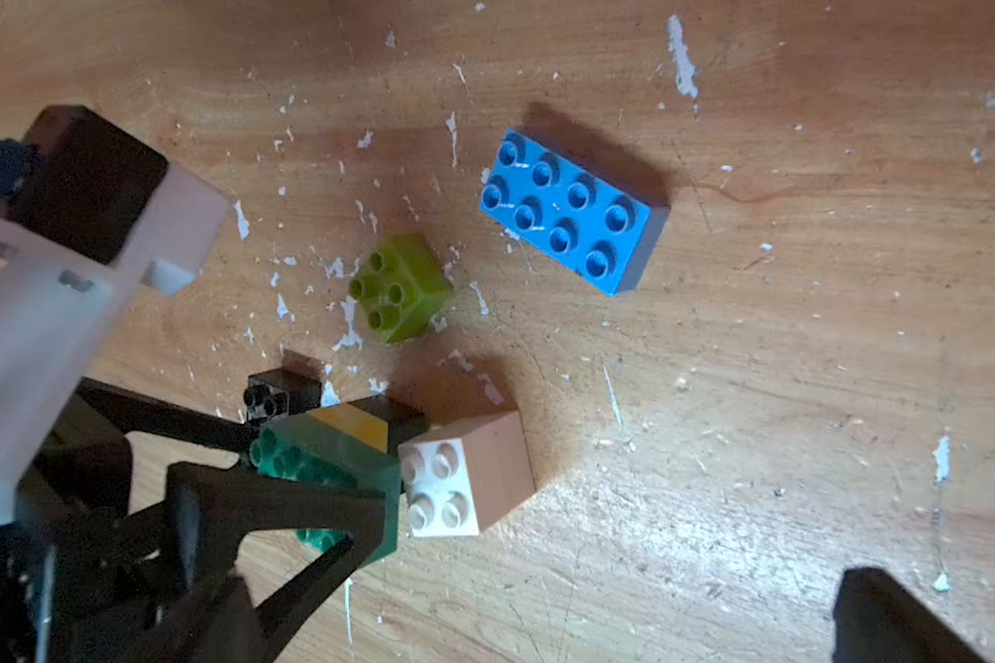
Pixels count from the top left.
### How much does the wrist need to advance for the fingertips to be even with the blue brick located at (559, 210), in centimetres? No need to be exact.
14 centimeters

